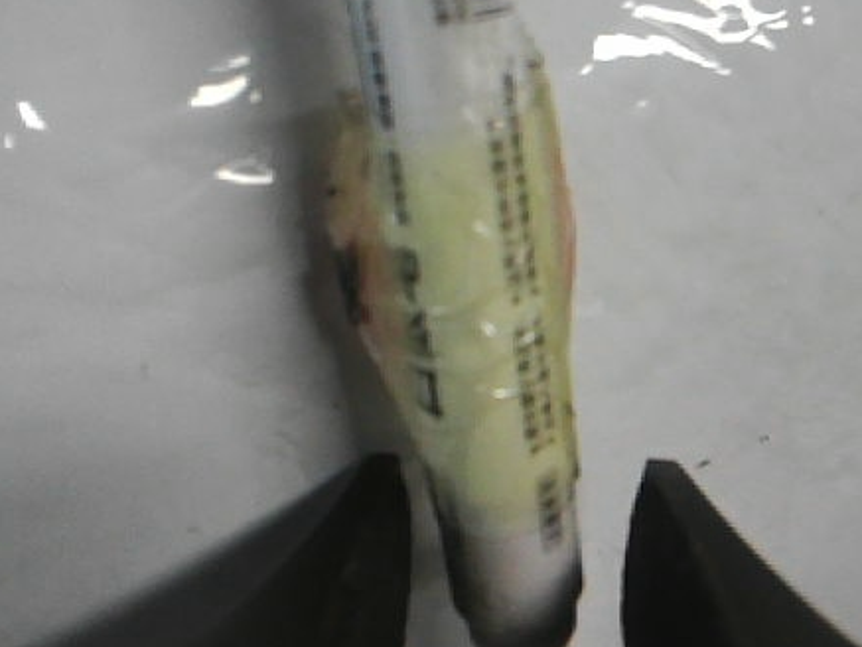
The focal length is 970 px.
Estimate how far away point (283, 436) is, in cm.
11.1
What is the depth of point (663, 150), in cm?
12.6
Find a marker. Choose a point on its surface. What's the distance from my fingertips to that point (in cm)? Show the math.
Where the fingertips would meet: at (516, 527), depth ≈ 11.6 cm
Marker: at (450, 210), depth ≈ 8.1 cm
Forward = object depth − fingertip depth = 8.1 − 11.6 = -3.5 cm
Right of the fingertips ≈ -0.5 cm
Down from the fingertips ≈ -3.6 cm
Distance = √(forward² + right² + down²) = √((-3.5)² + (-0.5)² + (-3.6)²) = 5.0 cm
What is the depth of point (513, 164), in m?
0.082
